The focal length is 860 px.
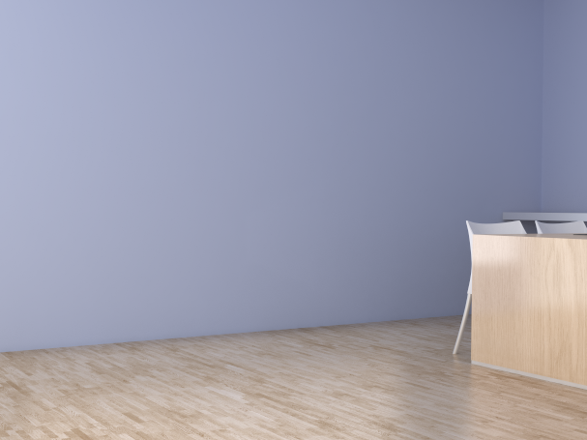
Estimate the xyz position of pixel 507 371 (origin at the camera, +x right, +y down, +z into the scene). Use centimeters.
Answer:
(113, 80, 445)

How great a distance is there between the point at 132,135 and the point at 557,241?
275 cm

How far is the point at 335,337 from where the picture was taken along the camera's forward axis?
18.7ft

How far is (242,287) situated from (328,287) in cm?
70

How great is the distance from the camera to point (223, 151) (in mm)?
5811

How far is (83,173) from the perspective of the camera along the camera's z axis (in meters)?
5.34

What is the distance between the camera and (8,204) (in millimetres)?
5127

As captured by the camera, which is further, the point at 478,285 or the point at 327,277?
the point at 327,277

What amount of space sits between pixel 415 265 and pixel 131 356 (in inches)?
101

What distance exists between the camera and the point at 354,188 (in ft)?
20.8

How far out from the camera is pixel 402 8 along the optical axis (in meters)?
6.55

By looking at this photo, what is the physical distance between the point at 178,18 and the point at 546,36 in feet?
11.1

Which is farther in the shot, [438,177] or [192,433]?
[438,177]

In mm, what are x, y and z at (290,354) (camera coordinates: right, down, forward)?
(-15, 785, 5017)

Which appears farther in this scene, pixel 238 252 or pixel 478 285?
pixel 238 252

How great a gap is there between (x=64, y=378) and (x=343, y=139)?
2.83 m

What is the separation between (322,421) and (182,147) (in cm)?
270

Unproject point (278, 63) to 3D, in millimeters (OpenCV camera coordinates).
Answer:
(-98, -1092, 6010)

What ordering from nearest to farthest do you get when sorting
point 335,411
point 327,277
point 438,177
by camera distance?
1. point 335,411
2. point 327,277
3. point 438,177

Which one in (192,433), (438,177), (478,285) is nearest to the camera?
(192,433)

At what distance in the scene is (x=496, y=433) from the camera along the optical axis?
10.5 ft

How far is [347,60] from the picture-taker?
6.30m

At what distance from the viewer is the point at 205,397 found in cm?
387
